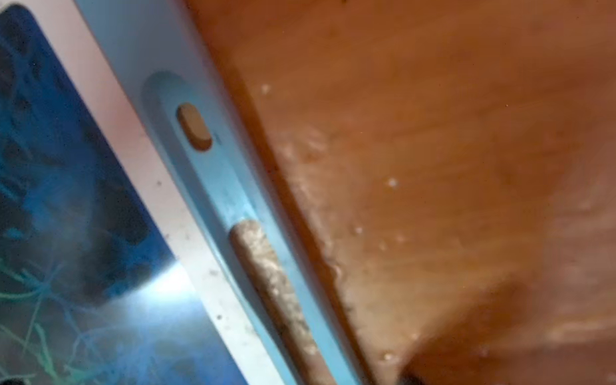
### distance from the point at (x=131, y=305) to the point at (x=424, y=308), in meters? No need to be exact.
0.06 m

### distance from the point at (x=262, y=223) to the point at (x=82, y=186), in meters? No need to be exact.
0.04 m

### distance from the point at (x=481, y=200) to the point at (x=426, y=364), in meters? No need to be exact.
0.04 m

